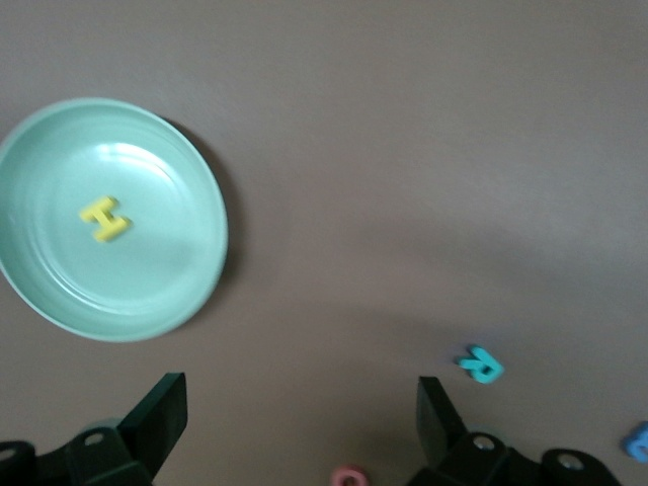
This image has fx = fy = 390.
How long is a straight line from the fingertips to the mint green plate near <129, 288> (cm)? Roughly is fine. Don't use digits.
=> twenty-five centimetres
